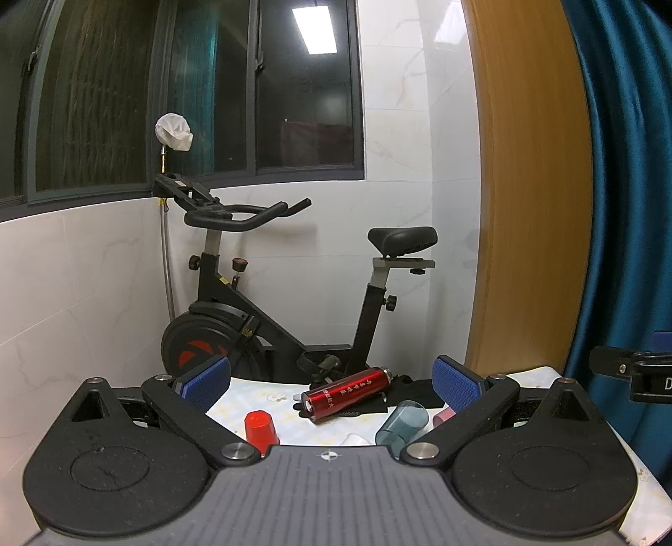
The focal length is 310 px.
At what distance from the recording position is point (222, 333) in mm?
1069

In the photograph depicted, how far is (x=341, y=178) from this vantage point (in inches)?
47.82

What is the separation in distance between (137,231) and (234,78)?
0.86m

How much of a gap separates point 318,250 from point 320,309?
257 millimetres

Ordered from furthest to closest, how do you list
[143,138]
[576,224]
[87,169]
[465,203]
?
1. [143,138]
2. [87,169]
3. [465,203]
4. [576,224]

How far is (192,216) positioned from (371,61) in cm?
93.3

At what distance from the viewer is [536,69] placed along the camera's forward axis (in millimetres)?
497

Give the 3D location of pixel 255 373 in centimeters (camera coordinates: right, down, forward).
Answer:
(-29.9, 33.7, 112.2)

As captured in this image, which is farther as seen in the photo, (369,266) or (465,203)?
(369,266)

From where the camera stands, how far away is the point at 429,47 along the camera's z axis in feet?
2.95

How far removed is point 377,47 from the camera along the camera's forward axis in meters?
1.01

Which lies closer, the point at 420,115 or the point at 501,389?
the point at 501,389

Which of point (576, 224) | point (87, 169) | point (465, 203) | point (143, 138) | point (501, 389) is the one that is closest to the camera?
point (501, 389)

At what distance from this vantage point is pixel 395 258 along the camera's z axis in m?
0.99

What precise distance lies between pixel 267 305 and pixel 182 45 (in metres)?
1.47

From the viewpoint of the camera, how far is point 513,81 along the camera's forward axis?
517 millimetres

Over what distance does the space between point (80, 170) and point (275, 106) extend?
3.008 ft

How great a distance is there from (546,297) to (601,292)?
0.576 feet

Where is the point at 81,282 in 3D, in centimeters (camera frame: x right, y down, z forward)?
(-83.7, -0.4, 79.0)

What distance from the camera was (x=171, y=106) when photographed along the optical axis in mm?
1266

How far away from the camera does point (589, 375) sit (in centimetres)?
61.6

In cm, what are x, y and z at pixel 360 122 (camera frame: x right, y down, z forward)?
(10.5, -65.0, 114.7)

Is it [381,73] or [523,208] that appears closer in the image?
[523,208]
